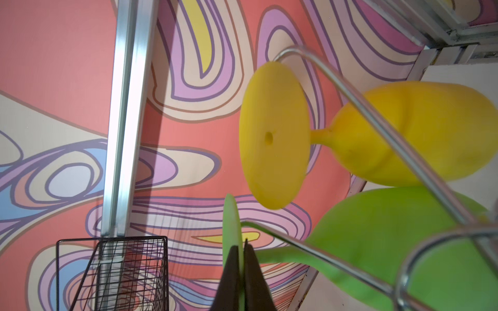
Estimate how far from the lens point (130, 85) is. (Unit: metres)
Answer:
I'd say 0.192 m.
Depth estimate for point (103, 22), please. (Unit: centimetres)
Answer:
Roughly 19.8 cm.
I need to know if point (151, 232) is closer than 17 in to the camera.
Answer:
yes
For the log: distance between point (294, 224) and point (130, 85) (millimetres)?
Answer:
Just about 403 mm.
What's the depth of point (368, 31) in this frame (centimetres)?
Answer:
It's about 29.0 cm away.
